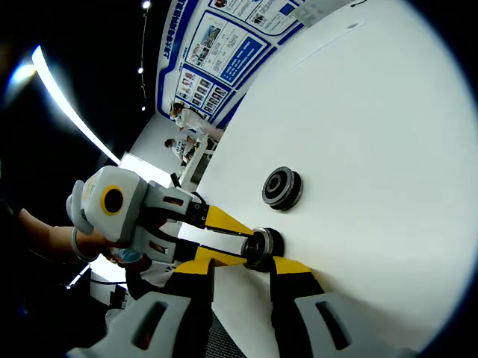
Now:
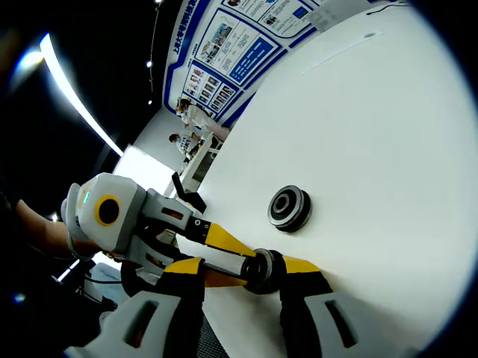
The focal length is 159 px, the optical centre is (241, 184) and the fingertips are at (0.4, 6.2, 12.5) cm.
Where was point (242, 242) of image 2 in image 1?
[240, 221]
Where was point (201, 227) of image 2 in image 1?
[200, 210]
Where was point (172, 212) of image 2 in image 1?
[172, 200]
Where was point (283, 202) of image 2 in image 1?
[275, 182]
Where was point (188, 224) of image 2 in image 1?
[188, 208]
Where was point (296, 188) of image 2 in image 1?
[287, 169]
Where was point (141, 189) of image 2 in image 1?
[143, 181]
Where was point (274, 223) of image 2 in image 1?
[268, 202]
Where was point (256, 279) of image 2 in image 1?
[255, 257]
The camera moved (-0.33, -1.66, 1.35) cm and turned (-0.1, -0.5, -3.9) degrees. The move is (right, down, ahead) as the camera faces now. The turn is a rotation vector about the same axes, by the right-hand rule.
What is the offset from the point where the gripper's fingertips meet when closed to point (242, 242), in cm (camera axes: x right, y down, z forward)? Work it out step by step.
Match in image 1: (240, 221)
Lens distortion: too large to triangulate
Depth by eye ≈ 19.5 cm
Right of the camera ≈ 0.1 cm
Down from the camera ≈ 7.4 cm
Offset = (right, down, depth) - fingertips = (0.1, 7.4, 19.5) - (0.4, 6.2, 12.5) = (-0.3, 1.2, 7.0) cm
If I closed now, would that point be between the fingertips? no
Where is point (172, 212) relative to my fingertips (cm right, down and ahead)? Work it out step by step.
Match in image 1: (172, 200)
Lens distortion: too large to triangulate
Depth by eye ≈ 14.4 cm
Right of the camera ≈ -6.9 cm
Down from the camera ≈ 2.8 cm
Offset = (right, down, depth) - fingertips = (-6.9, 2.8, 14.4) - (0.4, 6.2, 12.5) = (-7.3, -3.4, 1.9) cm
If I closed now, would that point be between the fingertips? no
